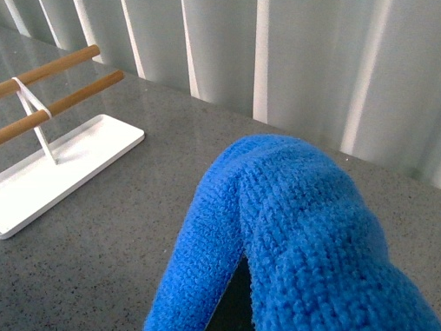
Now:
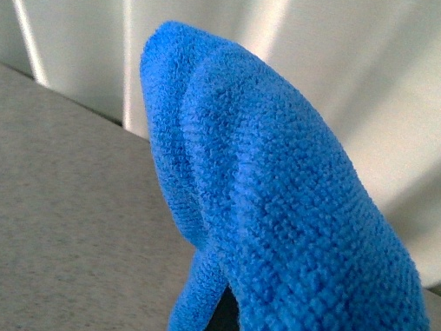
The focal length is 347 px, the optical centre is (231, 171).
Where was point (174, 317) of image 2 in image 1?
moved
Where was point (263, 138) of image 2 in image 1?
moved
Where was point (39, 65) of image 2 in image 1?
[264, 102]
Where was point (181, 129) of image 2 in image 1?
moved
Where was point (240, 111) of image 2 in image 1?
moved
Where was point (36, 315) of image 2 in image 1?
hidden
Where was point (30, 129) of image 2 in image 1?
hidden
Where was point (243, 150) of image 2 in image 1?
moved
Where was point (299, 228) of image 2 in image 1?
moved
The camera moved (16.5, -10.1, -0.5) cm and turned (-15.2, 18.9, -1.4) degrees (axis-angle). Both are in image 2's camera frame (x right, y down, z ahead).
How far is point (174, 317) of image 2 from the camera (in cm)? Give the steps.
Match in image 1: it moved, so can't triangulate
Depth ≈ 11.0 cm
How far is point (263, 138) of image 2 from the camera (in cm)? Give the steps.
Match in image 1: it moved, so can't triangulate
Depth ≈ 7.2 cm
